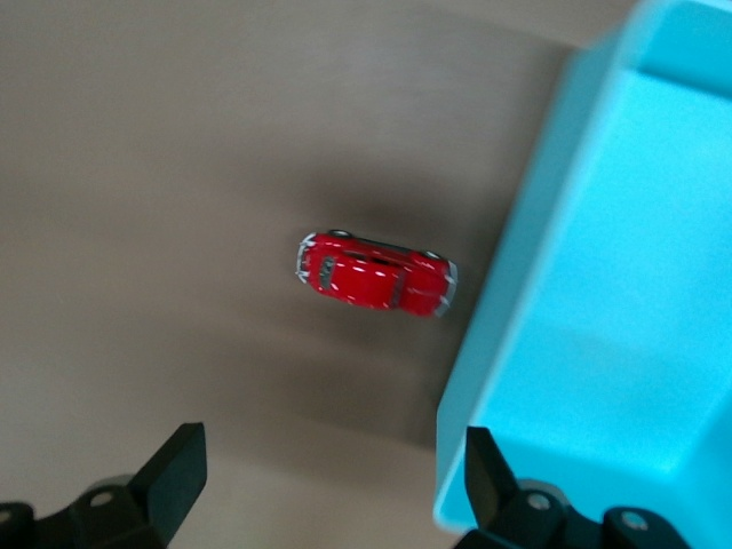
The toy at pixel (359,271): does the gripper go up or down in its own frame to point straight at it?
Up.
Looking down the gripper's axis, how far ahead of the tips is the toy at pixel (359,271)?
Approx. 13.9 cm.
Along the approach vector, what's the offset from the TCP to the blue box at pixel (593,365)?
Approx. 18.5 cm.
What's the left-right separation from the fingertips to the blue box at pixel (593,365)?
Right 19.3 cm.
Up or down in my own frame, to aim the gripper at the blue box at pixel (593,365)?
Down.
